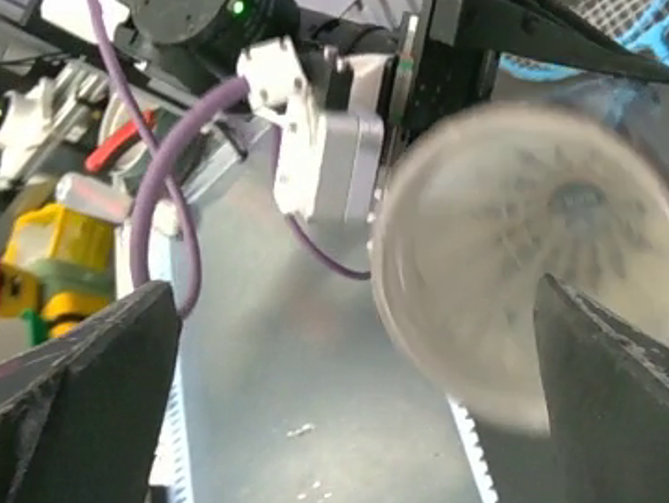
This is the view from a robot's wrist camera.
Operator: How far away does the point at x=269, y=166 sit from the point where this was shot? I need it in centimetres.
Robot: 86.2 centimetres, roughly.
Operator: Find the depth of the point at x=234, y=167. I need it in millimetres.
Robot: Somewhere near 920 millimetres.
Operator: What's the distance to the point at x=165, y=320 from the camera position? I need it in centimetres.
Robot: Approximately 14.1 centimetres.
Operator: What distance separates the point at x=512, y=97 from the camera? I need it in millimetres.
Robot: I'd say 607 millimetres.
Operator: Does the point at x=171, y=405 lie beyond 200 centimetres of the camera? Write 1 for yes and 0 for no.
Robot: 0
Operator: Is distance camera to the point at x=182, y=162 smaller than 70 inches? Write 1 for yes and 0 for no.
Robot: 1
